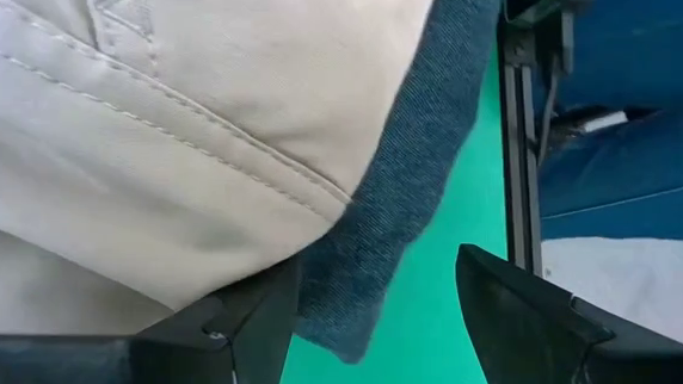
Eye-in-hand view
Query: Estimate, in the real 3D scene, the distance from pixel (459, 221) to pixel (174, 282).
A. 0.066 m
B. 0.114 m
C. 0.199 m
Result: C. 0.199 m
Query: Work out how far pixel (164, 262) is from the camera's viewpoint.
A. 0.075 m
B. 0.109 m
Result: A. 0.075 m
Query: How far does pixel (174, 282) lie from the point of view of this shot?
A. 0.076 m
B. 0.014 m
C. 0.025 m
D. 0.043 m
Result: A. 0.076 m
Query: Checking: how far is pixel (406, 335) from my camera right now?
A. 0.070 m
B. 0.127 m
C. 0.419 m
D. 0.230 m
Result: D. 0.230 m
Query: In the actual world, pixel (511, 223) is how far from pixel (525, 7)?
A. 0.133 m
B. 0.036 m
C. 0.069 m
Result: A. 0.133 m
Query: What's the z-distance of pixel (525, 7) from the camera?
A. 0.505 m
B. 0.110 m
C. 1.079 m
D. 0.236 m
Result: D. 0.236 m
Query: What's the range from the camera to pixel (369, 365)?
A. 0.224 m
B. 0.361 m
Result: A. 0.224 m
